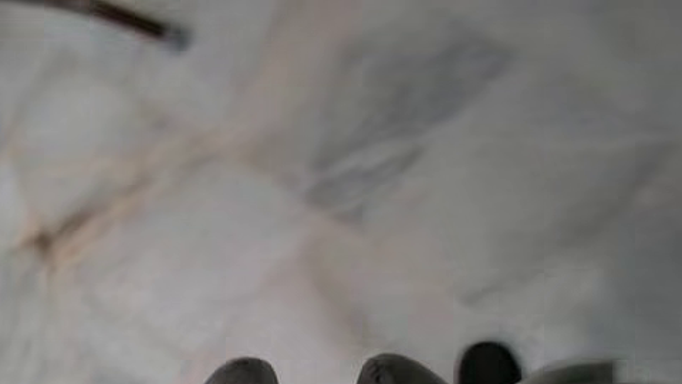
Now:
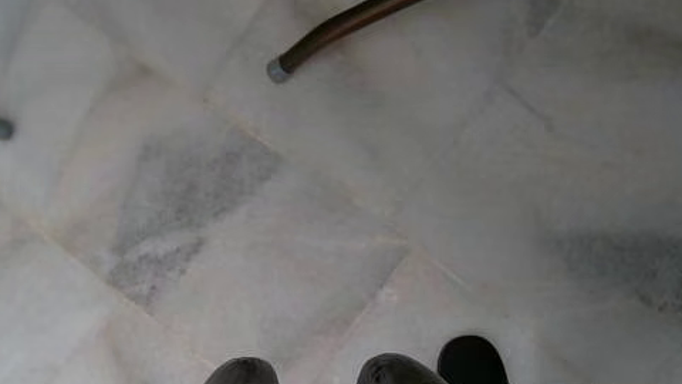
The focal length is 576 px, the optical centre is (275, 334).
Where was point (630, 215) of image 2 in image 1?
out of view
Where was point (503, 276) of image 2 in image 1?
out of view
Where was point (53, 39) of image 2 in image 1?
out of view
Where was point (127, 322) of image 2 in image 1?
[331, 244]
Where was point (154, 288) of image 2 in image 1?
[362, 205]
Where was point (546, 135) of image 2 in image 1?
out of view
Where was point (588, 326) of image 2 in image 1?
out of view
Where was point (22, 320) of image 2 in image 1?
[205, 249]
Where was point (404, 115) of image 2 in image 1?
out of view
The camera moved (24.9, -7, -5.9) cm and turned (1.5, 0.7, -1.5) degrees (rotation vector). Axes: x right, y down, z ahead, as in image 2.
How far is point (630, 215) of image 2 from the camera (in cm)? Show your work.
Match in image 1: out of view, so can't triangulate
Estimated depth ≈ 59.9 cm
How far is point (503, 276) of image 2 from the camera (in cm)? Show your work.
Match in image 1: out of view, so can't triangulate
Estimated depth ≈ 62.5 cm
